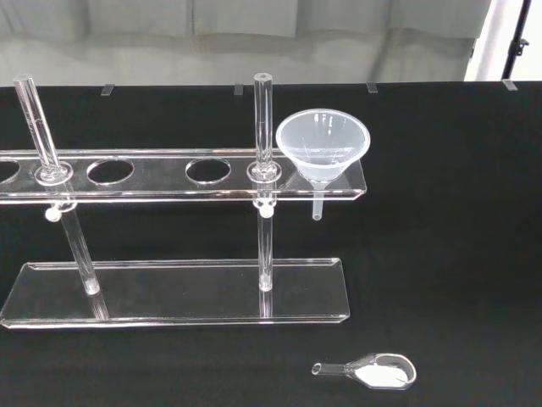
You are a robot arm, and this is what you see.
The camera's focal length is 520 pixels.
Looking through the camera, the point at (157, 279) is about 65 cm away.
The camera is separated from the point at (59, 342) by 58 cm.
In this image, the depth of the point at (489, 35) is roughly 125 cm.
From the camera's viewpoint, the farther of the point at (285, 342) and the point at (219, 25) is the point at (219, 25).
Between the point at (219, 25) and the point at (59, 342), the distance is 82 cm.
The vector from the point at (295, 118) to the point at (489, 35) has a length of 95 cm.
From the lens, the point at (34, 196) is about 49 cm away.
